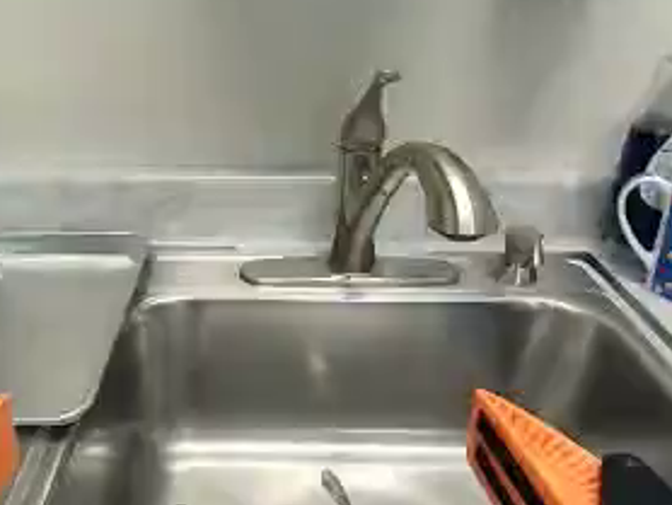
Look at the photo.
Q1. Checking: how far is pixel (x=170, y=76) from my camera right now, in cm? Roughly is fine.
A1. 67

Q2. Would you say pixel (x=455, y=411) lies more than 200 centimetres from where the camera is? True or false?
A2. false

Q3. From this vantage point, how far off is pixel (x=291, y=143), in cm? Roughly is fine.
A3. 73

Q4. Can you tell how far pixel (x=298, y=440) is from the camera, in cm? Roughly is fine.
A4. 71

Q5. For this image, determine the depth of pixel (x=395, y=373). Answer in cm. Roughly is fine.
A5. 71

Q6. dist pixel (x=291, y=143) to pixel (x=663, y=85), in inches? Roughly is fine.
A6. 17

